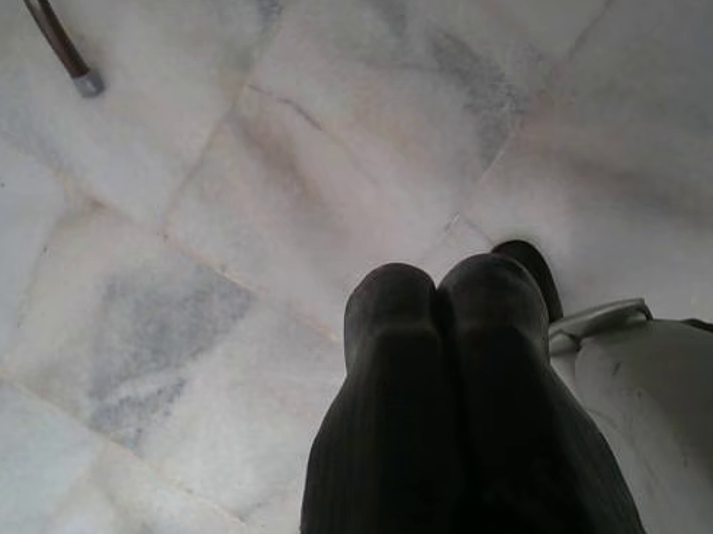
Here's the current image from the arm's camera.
When you look at this photo, can you tell me which of the two, the point at (408, 21) or the point at (35, 314), is positioned farther away from the camera that took it? Answer: The point at (35, 314)
what depth is the point at (111, 353) at
In m, please. Answer: 0.707 m
For the point at (190, 219) and the point at (606, 125), which is farther from the camera? Answer: The point at (190, 219)
Can you tell how far the point at (580, 198) is from the camera? In m, please. Answer: 0.589 m
Distance of the point at (21, 366) from the lens? In m, please. Answer: 0.730 m
